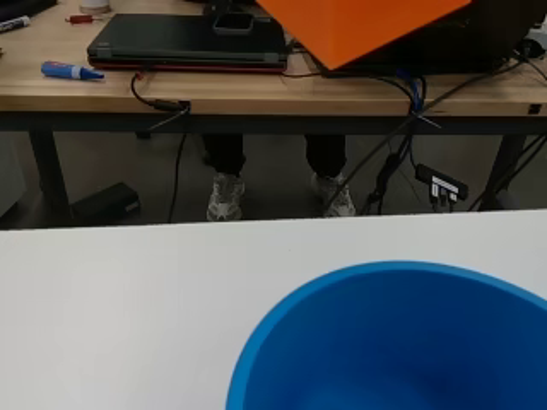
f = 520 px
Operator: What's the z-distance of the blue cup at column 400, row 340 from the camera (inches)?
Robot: 11.3 inches.
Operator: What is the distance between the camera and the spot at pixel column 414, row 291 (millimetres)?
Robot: 267 millimetres.
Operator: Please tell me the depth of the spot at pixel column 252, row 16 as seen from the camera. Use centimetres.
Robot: 114.4 centimetres.
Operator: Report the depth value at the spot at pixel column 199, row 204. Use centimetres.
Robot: 199.0 centimetres.
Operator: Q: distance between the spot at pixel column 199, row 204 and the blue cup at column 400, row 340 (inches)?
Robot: 68.7 inches.
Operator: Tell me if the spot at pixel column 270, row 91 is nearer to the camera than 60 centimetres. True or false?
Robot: False.
